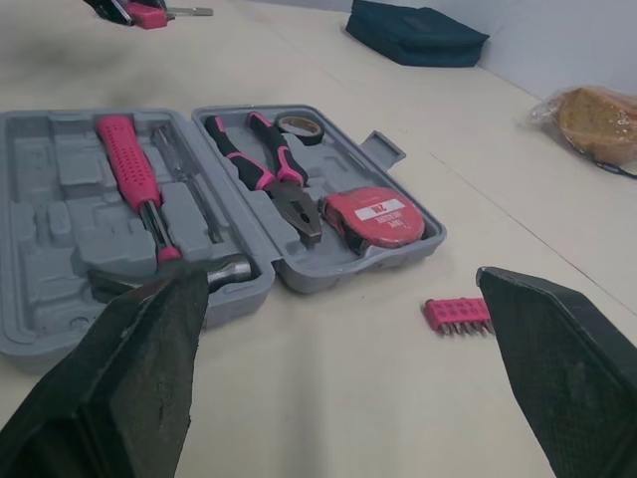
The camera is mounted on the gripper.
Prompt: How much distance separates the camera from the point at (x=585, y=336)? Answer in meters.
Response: approx. 0.062 m

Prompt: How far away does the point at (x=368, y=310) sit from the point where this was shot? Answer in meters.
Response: approx. 0.224 m

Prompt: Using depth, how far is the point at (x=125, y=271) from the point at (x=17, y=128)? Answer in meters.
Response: approx. 0.152 m

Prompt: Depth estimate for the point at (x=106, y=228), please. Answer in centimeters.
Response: approx. 21.2 cm

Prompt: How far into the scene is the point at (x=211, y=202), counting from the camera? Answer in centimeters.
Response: approx. 24.0 cm

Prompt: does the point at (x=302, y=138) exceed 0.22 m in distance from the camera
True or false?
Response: true

